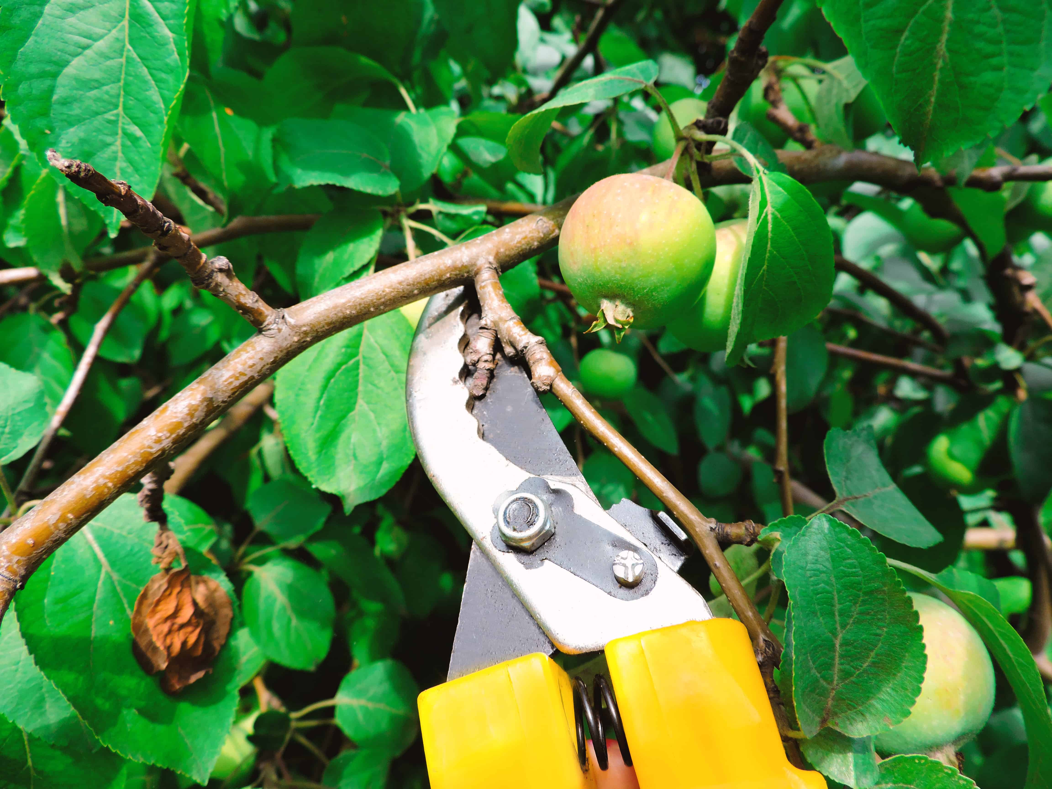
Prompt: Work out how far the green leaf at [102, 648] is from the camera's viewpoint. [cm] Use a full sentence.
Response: The camera is separated from the green leaf at [102, 648] by 20.3 cm.

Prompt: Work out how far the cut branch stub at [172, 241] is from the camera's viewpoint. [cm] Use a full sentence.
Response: The camera is separated from the cut branch stub at [172, 241] by 14.8 cm.

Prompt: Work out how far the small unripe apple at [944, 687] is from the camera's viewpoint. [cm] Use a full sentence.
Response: The camera is separated from the small unripe apple at [944, 687] by 19.1 cm.

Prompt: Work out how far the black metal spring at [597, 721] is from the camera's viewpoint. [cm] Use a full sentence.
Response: The camera is separated from the black metal spring at [597, 721] by 16.0 cm.

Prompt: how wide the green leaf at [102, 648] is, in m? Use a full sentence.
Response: The breadth of the green leaf at [102, 648] is about 0.053 m.

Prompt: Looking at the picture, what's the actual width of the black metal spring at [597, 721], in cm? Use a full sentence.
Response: In reality, the black metal spring at [597, 721] is 0.9 cm wide.

